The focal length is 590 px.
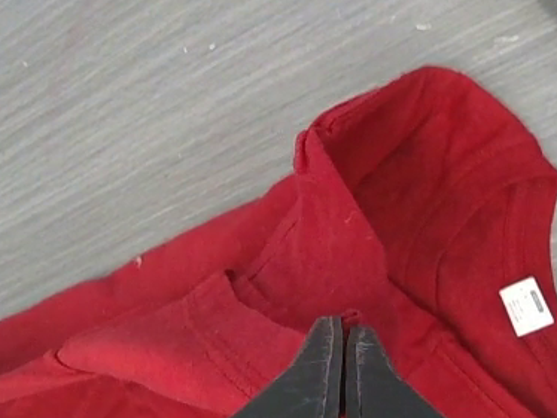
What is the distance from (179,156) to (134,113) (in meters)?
0.051

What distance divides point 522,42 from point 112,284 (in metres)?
0.309

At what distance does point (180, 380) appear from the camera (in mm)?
331

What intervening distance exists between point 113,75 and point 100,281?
0.148 metres

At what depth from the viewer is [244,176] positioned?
38.5cm

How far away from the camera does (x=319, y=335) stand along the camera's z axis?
12.4cm

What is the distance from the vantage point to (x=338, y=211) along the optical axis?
306 millimetres

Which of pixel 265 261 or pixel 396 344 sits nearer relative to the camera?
pixel 396 344

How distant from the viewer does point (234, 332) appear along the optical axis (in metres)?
0.327

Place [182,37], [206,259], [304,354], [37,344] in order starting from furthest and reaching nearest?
1. [37,344]
2. [182,37]
3. [206,259]
4. [304,354]

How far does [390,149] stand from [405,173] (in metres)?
0.016

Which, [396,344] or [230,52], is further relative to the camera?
[230,52]

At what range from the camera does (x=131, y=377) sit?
35.9 centimetres

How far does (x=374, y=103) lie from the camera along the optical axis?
315mm

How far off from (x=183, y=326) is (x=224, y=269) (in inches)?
1.70

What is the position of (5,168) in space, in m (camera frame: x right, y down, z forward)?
(-0.215, -0.030, 0.497)

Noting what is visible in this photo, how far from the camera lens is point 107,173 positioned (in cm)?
44.3

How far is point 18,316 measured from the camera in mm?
472

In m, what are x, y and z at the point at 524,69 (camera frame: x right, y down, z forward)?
(0.131, -0.074, 0.302)

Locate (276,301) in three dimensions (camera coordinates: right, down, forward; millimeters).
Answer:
(-1, 53, 335)

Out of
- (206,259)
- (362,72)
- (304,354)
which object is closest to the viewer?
(304,354)

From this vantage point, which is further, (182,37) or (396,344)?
(182,37)

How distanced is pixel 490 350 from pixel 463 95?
5.37 inches
